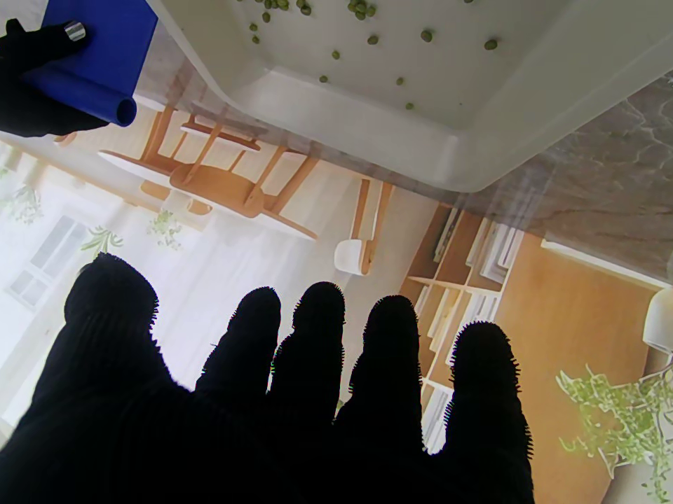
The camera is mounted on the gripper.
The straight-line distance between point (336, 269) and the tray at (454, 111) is 27.2 centimeters.
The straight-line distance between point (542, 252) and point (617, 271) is 8.0 centimeters.
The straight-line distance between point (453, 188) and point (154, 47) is 34.0 centimeters.
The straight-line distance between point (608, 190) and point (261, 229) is 38.3 centimeters.
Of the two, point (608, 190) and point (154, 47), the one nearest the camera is point (608, 190).
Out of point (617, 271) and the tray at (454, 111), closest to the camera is the tray at (454, 111).
